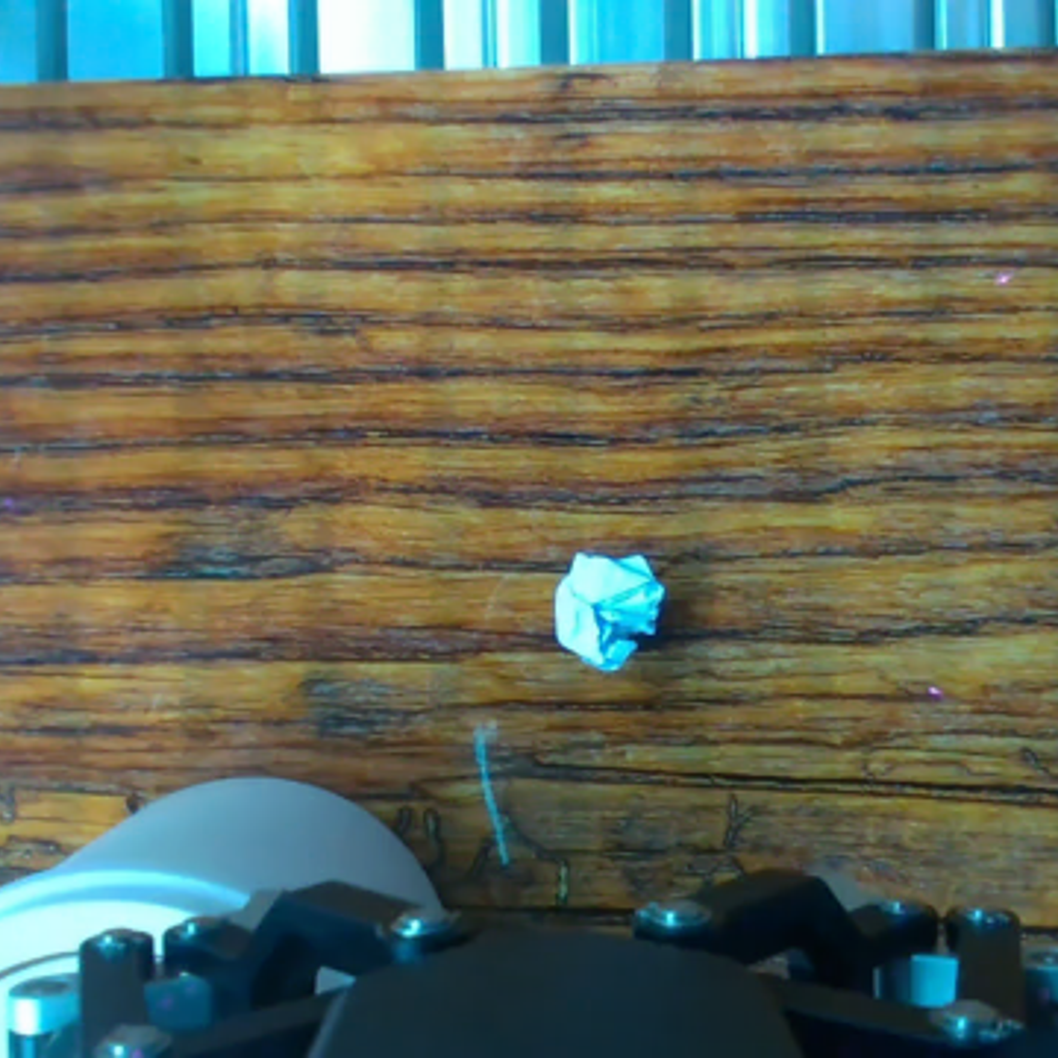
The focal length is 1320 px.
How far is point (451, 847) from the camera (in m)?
0.422
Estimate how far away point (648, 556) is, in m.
0.423
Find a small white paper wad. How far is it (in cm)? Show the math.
Location: (609, 592)
Edges: (582, 656), (632, 556)
Size in pixels = sqrt((632 - 582)^2 + (656 - 556)^2) = 112 px
Actual size ≈ 3.4 cm
Depth = focal length * actual size / size in pixels = 1320 * 3.4 / 112 = 40.1 cm
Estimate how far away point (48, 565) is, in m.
0.420
